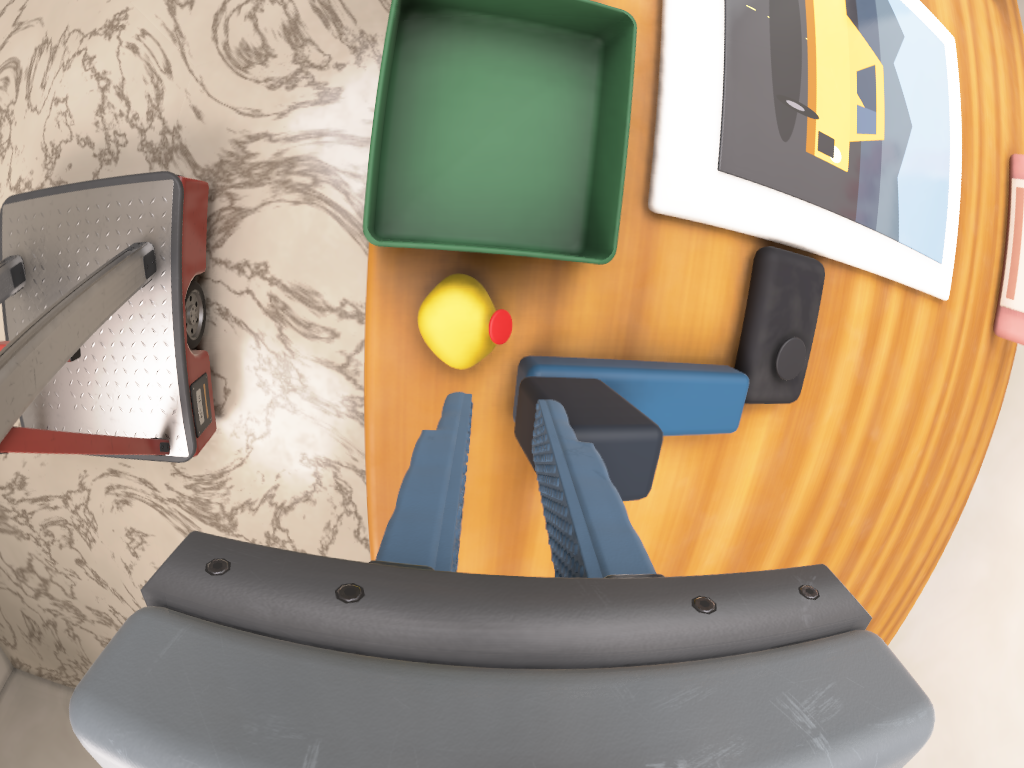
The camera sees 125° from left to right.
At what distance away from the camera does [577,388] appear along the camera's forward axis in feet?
0.86

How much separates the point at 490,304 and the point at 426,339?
0.04 meters

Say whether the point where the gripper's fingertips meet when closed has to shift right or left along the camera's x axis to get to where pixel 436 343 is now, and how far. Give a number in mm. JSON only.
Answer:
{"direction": "left", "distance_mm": 39}

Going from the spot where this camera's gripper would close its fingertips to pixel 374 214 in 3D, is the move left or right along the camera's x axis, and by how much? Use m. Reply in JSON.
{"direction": "left", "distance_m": 0.077}

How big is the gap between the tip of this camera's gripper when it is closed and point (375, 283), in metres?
0.13

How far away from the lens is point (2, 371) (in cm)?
31.0

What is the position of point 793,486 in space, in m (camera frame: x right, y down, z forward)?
(0.299, 0.109, 0.430)

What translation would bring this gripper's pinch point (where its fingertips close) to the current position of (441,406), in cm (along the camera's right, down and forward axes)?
(-4.3, -0.2, 10.4)

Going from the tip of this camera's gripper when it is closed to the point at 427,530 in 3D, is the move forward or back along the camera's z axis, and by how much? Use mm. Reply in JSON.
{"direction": "back", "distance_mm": 106}

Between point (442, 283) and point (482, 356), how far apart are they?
0.168ft

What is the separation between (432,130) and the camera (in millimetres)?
252

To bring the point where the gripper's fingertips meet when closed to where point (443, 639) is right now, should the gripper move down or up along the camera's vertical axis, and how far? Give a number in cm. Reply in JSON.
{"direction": "down", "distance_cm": 2.0}

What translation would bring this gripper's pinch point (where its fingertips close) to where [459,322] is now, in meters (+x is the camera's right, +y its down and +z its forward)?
(-0.025, -0.051, 0.050)

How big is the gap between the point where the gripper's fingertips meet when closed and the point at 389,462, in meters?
0.14

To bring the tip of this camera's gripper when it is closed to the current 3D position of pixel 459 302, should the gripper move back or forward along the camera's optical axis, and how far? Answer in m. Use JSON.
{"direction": "forward", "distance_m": 0.047}

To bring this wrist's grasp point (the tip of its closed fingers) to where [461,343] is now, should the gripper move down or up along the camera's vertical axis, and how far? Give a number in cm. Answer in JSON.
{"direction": "up", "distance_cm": 4.0}

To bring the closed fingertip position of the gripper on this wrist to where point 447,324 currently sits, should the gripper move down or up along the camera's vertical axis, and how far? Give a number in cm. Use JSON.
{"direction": "up", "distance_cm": 5.0}

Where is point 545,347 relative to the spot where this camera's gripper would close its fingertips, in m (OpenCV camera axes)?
(0.027, -0.041, 0.108)

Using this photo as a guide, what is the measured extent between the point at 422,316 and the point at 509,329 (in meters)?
0.05

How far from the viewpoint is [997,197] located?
409mm
